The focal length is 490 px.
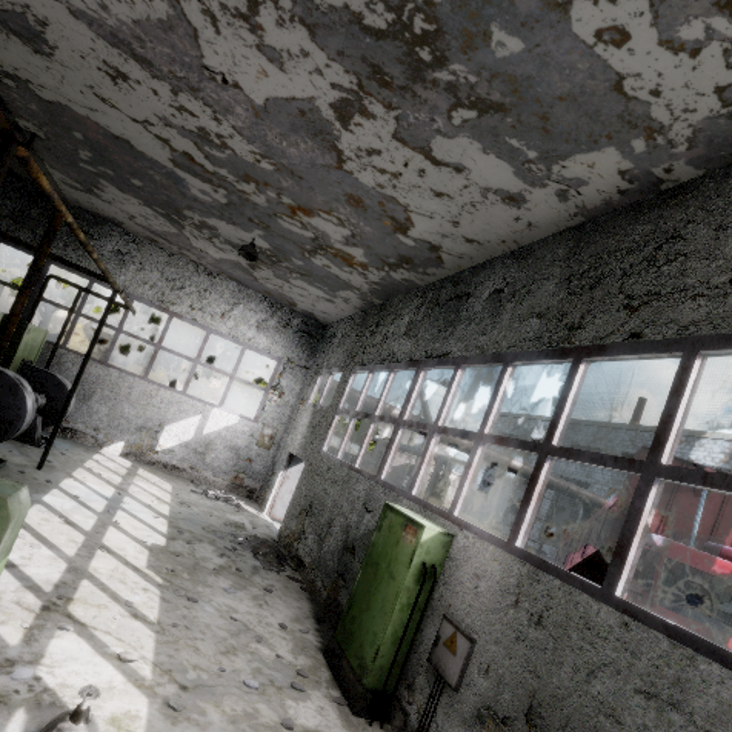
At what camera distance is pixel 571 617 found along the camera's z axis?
4.35 m

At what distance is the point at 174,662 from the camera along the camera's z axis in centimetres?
530

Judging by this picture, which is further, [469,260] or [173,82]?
[469,260]

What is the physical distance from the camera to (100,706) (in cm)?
413

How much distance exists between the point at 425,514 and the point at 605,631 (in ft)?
10.8

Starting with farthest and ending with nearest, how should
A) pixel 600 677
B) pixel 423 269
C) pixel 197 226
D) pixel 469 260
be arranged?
pixel 197 226 → pixel 423 269 → pixel 469 260 → pixel 600 677

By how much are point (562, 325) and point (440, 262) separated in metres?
3.74

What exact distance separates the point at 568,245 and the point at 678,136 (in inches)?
77.3

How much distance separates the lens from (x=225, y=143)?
325 inches

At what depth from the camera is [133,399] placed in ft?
51.9

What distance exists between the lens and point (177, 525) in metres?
10.6

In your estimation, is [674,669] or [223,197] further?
[223,197]

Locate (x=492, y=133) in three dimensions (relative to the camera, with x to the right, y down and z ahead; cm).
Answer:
(140, -258, 586)

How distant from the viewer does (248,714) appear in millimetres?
4894

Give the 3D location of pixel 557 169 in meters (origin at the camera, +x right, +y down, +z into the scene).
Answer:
(2.19, -2.23, 6.05)

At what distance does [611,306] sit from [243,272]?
1209 cm

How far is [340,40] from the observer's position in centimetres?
538

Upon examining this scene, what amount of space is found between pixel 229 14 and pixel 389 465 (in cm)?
692

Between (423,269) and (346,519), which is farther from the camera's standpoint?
(423,269)

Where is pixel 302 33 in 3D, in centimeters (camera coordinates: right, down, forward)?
(-69, -346, 546)

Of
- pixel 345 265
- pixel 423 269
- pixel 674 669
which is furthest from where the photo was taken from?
pixel 345 265

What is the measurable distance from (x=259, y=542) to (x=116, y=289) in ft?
22.1

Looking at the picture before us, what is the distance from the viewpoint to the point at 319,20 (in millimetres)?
5231
